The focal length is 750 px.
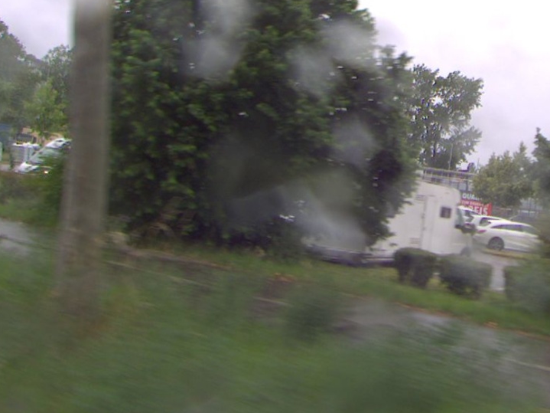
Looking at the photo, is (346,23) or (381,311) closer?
(381,311)

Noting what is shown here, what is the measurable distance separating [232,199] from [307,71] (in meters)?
2.81

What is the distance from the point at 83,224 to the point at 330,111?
7.90 metres

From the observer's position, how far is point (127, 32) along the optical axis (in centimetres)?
1454

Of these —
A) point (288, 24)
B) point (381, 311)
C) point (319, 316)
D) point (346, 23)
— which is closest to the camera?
point (319, 316)

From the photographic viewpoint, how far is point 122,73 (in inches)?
556

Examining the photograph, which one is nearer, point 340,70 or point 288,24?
point 288,24

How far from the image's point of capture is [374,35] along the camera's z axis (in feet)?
55.1

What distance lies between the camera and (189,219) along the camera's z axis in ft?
48.8

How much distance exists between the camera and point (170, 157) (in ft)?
46.0

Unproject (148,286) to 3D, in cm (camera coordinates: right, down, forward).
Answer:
(-107, 67, 696)

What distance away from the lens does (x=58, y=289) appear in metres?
5.54

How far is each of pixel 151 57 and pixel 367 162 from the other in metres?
5.76

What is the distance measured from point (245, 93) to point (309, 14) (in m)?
1.94

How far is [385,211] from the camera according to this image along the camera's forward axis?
1643 centimetres

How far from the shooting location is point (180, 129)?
14.0 m

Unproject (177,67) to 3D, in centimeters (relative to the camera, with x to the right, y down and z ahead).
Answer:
(-169, -240, 1410)

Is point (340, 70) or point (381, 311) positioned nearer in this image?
point (381, 311)

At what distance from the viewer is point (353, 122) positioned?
15.2m

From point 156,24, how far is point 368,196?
552 centimetres

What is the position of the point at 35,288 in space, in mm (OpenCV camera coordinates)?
(-1752, 589, 6143)

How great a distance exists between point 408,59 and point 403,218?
653cm

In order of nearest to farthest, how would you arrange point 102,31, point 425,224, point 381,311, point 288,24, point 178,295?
point 102,31 → point 178,295 → point 381,311 → point 288,24 → point 425,224
